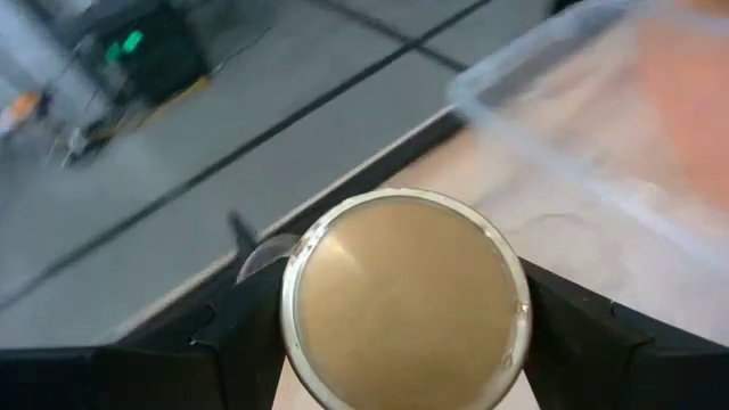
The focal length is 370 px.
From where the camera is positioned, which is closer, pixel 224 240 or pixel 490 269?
pixel 490 269

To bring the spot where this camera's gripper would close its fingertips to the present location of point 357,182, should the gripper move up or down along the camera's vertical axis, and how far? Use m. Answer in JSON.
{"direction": "up", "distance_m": 0.050}

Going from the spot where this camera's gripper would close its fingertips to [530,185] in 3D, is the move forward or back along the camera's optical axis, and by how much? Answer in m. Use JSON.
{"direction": "forward", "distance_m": 0.296}

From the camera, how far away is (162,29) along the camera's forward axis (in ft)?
7.22

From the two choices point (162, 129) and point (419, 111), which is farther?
point (162, 129)

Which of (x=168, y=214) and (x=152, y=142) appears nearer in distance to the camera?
(x=168, y=214)

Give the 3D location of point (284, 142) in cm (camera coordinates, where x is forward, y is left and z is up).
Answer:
(197.5, 44.3, 35.0)

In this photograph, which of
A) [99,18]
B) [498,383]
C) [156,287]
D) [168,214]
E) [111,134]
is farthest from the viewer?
[111,134]

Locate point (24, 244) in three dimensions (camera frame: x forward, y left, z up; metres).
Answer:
(1.938, 1.820, -0.192)

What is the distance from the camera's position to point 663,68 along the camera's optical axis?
0.47 meters

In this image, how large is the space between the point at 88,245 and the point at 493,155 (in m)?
2.10

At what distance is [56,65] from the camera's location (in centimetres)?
219.7

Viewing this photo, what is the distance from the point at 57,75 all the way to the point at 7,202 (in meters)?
0.83

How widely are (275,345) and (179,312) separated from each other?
359 mm

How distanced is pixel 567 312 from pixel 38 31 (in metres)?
2.94

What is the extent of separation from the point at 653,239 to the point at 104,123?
2.90 meters

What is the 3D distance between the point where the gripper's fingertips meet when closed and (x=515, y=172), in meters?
0.35

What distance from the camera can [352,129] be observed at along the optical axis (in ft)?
6.26

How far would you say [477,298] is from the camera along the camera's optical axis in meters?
0.09

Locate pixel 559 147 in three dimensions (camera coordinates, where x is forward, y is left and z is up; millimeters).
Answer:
(428, -225, 71)

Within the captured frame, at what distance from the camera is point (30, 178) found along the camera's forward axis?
232.0cm

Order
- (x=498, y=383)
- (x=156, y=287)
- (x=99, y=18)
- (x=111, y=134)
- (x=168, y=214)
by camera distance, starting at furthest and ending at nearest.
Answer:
(x=111, y=134)
(x=99, y=18)
(x=168, y=214)
(x=156, y=287)
(x=498, y=383)

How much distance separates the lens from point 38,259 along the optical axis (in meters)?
1.85

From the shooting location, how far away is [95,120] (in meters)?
2.37

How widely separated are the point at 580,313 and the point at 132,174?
2.48 metres

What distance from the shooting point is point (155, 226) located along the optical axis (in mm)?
1820

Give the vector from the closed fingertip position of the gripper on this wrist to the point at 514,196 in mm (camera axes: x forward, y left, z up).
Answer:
(291, -150, 32)
